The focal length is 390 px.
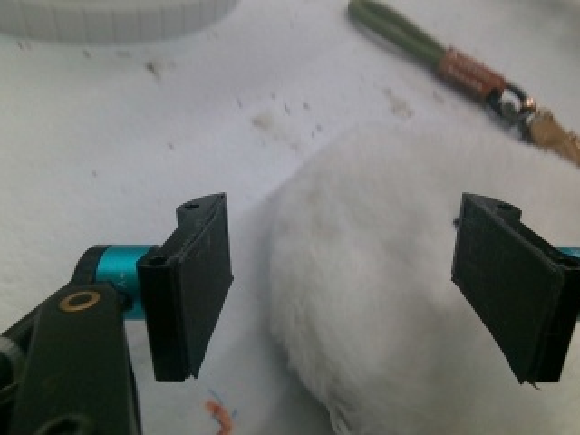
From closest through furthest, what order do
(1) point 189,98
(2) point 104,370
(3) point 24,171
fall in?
(2) point 104,370
(3) point 24,171
(1) point 189,98

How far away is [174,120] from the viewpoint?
16.0cm

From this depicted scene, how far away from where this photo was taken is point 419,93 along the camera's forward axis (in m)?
0.221

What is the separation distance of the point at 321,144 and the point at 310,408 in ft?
0.355

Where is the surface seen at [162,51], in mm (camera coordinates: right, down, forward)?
(-58, -75, 181)

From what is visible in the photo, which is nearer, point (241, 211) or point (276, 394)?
point (276, 394)

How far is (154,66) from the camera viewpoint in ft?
0.575

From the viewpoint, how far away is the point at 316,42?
0.727 ft

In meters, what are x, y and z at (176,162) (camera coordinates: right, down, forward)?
(-0.042, -0.021, 0.149)

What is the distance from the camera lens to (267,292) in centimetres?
12.9

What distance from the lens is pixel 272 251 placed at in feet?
0.436

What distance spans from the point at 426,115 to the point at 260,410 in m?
0.171

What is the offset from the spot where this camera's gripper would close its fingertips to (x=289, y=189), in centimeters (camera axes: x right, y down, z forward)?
(-1.5, -1.8, 3.2)

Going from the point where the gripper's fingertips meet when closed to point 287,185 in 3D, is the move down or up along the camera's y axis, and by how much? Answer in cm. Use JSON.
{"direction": "up", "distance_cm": 2.0}

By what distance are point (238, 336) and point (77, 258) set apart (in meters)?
0.053

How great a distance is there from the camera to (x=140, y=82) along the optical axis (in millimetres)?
167

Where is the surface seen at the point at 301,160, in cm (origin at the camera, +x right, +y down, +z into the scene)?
(0.5, -2.4, 16.6)

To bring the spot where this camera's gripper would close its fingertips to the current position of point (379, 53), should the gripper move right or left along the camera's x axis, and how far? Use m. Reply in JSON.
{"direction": "right", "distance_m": 0.039}

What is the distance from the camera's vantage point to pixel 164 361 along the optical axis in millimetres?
71

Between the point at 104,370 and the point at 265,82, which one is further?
the point at 265,82

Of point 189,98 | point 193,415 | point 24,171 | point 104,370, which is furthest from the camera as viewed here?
point 189,98

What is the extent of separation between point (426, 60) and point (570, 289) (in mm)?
204

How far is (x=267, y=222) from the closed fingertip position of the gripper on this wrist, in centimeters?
3.9

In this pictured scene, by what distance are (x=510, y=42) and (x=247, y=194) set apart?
0.272 m

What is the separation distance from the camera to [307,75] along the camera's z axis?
202 mm

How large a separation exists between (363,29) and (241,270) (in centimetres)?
18.8

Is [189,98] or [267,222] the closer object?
[267,222]
